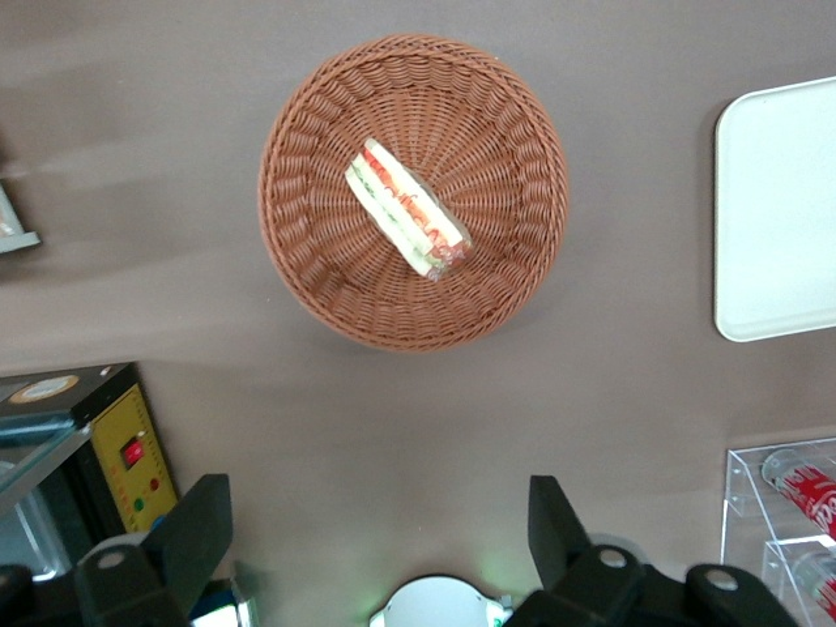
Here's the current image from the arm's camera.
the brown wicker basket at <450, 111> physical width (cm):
29.0
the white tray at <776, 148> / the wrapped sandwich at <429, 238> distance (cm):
38.5
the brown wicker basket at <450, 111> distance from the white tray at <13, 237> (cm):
46.0
